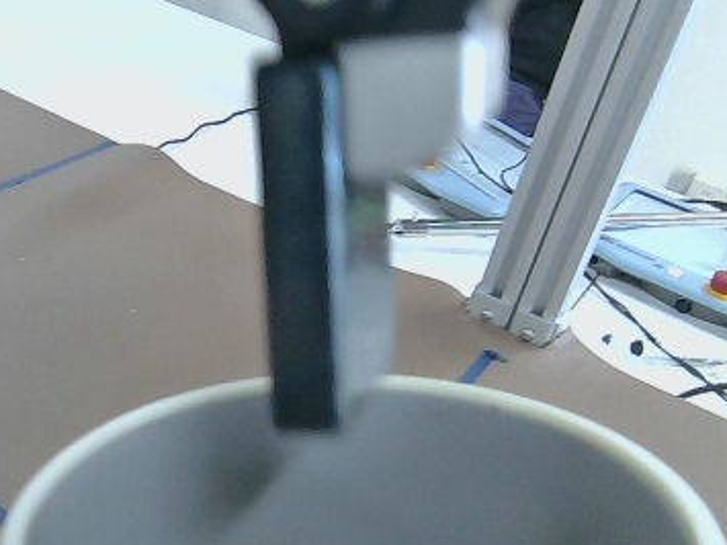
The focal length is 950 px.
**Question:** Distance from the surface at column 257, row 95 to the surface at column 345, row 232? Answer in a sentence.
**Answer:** distance from the surface at column 345, row 232 to the surface at column 257, row 95 is roughly 18 millimeters

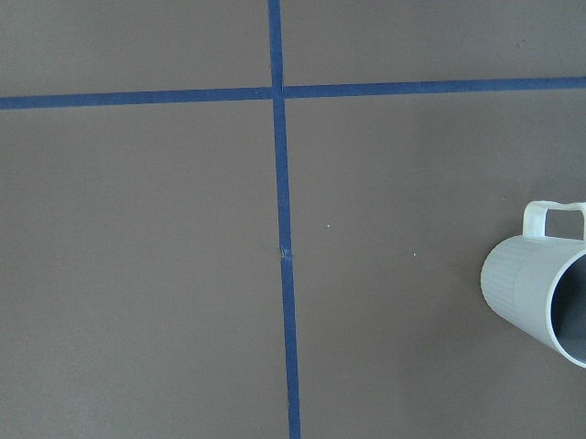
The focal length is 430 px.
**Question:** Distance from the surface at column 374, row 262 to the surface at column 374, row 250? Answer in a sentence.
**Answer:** distance from the surface at column 374, row 250 to the surface at column 374, row 262 is roughly 11 millimeters

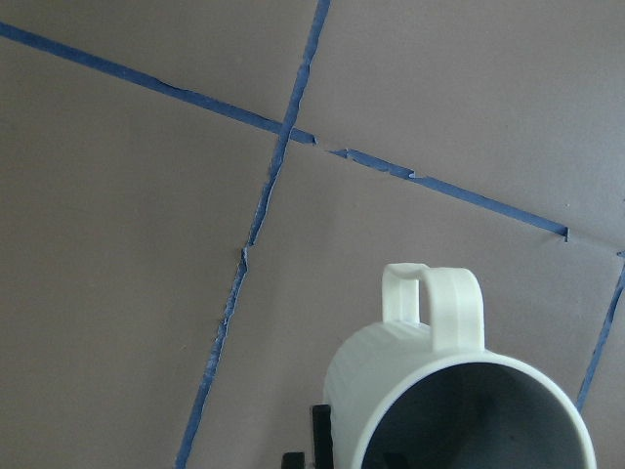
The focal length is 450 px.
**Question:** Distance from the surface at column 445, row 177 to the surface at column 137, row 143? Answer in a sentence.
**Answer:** distance from the surface at column 137, row 143 to the surface at column 445, row 177 is roughly 273 millimeters

